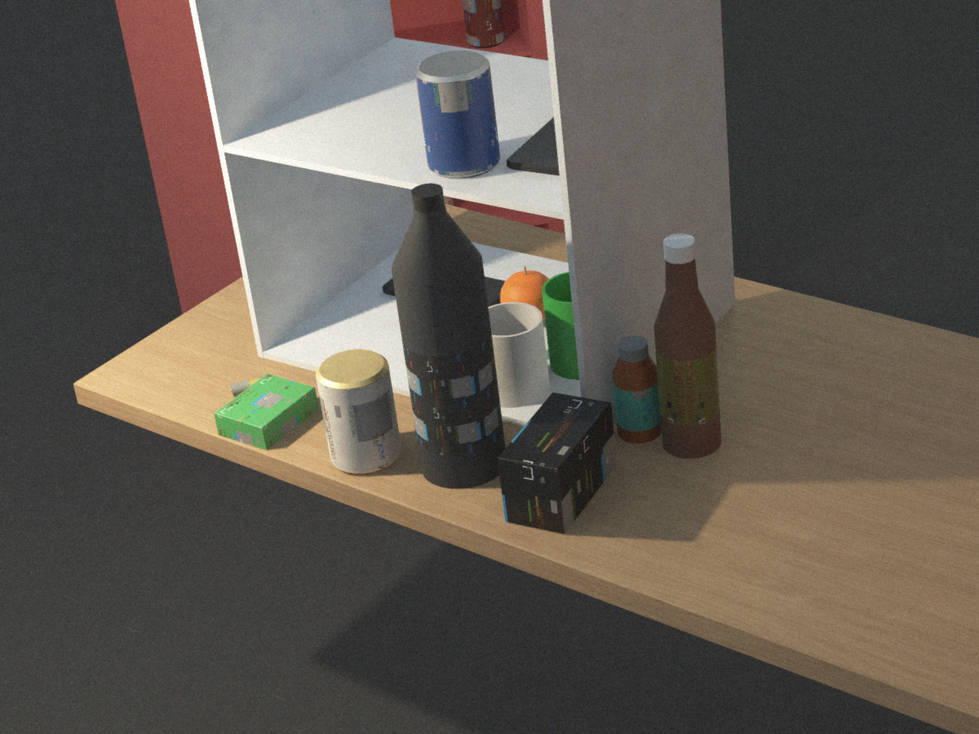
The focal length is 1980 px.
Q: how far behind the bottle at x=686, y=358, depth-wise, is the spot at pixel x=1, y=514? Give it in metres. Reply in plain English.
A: About 1.22 meters further away.
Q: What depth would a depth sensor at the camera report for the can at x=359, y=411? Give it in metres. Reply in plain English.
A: It's roughly 1.98 meters from the lens.
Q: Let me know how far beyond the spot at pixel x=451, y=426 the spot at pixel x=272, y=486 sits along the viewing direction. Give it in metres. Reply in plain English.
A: 1.19 meters, approximately.
